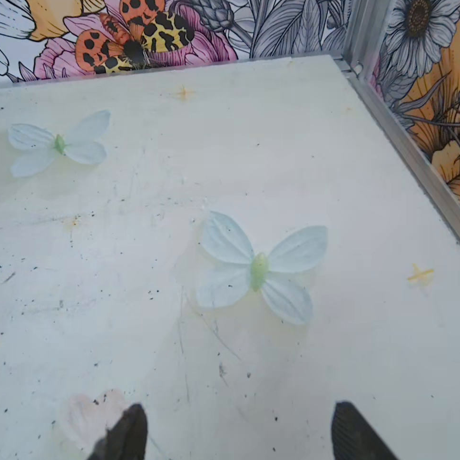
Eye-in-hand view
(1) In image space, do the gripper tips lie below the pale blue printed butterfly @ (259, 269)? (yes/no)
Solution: yes
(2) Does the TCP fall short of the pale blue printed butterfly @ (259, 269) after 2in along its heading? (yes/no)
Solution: yes
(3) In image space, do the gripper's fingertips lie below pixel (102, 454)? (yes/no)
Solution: no
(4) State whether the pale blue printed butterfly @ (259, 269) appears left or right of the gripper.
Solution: right
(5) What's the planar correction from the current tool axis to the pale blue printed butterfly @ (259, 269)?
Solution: right 0.6in and down 1.8in
